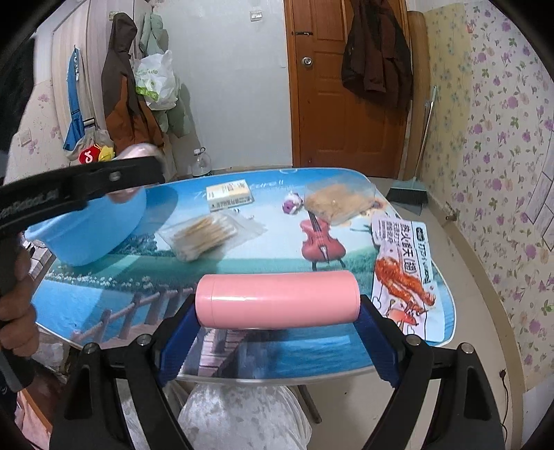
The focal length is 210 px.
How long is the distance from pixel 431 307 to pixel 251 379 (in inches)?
6.12

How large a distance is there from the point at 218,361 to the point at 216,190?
9.18 inches

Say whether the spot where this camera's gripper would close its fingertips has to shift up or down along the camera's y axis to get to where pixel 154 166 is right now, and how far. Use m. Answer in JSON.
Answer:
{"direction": "up", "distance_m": 0.079}

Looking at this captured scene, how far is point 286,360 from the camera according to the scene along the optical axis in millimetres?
132

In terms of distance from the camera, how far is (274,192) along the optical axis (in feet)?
1.065

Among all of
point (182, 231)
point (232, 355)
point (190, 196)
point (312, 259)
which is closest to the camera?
point (232, 355)

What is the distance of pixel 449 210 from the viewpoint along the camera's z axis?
0.997 metres

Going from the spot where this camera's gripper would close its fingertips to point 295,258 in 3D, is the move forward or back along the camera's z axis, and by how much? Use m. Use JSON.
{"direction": "forward", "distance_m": 0.083}

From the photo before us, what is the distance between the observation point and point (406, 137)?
130.8 cm

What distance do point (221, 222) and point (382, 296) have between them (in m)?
0.196

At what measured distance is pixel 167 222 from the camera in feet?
0.919

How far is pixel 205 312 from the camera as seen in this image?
99 millimetres

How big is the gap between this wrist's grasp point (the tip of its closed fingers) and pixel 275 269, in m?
0.074

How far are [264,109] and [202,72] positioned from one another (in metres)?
0.565

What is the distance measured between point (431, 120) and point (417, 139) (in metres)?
0.198

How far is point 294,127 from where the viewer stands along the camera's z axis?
1.393 metres

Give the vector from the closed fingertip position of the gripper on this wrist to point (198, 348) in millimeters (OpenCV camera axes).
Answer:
(-62, 49, 9)

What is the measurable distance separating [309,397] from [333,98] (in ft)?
5.410

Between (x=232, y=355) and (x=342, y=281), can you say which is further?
(x=232, y=355)

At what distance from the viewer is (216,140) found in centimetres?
149.2

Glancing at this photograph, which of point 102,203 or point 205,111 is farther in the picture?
point 205,111

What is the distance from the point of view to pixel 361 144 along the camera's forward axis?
1.428m

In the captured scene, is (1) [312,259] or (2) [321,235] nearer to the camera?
(1) [312,259]

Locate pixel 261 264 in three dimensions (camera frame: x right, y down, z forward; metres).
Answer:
(-0.016, 0.027, 0.208)

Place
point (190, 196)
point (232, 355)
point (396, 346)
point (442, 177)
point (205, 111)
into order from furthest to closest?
1. point (205, 111)
2. point (442, 177)
3. point (190, 196)
4. point (232, 355)
5. point (396, 346)

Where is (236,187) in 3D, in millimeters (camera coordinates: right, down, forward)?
(-60, -72, 299)

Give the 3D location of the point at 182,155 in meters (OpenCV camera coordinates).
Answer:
(-0.806, -0.687, 1.566)
